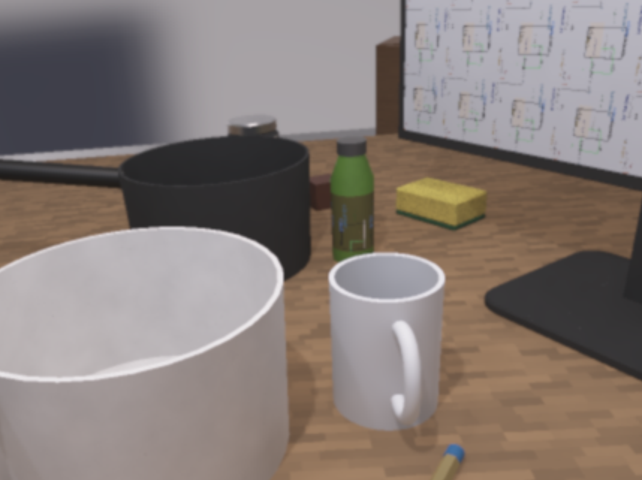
Query: Camera distance of the sponge located at x=442, y=204, in cm?
Result: approximately 73.7 cm
Query: Could you estimate how far the bottle located at x=352, y=201 is from the camera, in cm?
Result: approximately 63.3 cm
Query: Given 330 cm, is the surface at x=380, y=69 nearer the camera than that? Write 1 for yes and 0 for no.
Result: 1
Query: Report the depth value at the pot located at x=210, y=207. Report lengths in cm.
Result: approximately 56.4 cm
Query: Figure out whether the surface at x=303, y=192 or the surface at x=41, y=332 is nearer the camera.
Result: the surface at x=41, y=332
Query: how far away is the sponge located at x=442, y=204 from the bottle located at x=352, y=201
Report lengths in cm.
Result: approximately 15.0 cm
